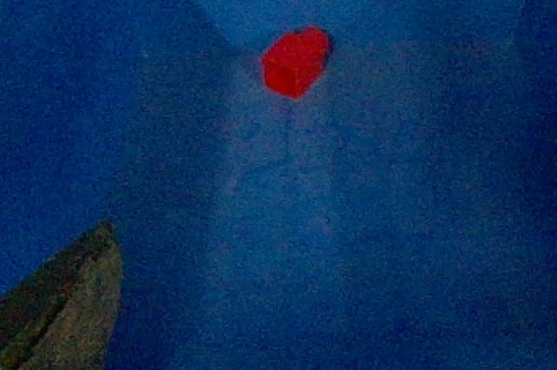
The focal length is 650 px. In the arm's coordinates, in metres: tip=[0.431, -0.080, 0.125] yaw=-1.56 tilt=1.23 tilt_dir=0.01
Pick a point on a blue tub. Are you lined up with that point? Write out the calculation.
Blue tub: at (387, 270)
Where the gripper would land if lowered straight down: below the picture
Error right in the picture ≈ 0.022 m
Error up in the picture ≈ 0.128 m
Picture right, in the arm's axes = (cos(yaw), sin(yaw)) = (cos(-1.56), sin(-1.56)) = (0.011, -1.000)
Picture up, in the arm's axes = (-sin(yaw), cos(yaw)) = (1.000, 0.011)
Move = error right * picture right + error up * picture up = 0.022 * (0.011, -1.000) + 0.128 * (1.000, 0.011) = (0.128, -0.021) m
Target = tip + move = (0.431, -0.080) + (0.128, -0.021) = (0.559, -0.101) m
Distance to move = sqrt(0.128^2 + (-0.021)^2) = 0.130 m
Lined up (within 0.02 m)? 0.130 >= 0.02, so no
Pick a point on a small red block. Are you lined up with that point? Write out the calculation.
Small red block: at (293, 64)
Where the gripper would land if lowered straight down: below the picture
Error right in the picture ≈ -0.043 m
Error up in the picture ≈ 0.291 m
Picture right, in the arm's axes = (cos(yaw), sin(yaw)) = (cos(-1.56), sin(-1.56)) = (0.011, -1.000)
Picture up, in the arm's axes = (-sin(yaw), cos(yaw)) = (1.000, 0.011)
Move = error right * picture right + error up * picture up = -0.043 * (0.011, -1.000) + 0.291 * (1.000, 0.011) = (0.291, 0.046) m
Target = tip + move = (0.431, -0.080) + (0.291, 0.046) = (0.722, -0.034) m
Distance to move = sqrt(0.291^2 + 0.046^2) = 0.295 m
Lined up (within 0.02 m)? 0.295 >= 0.02, so no
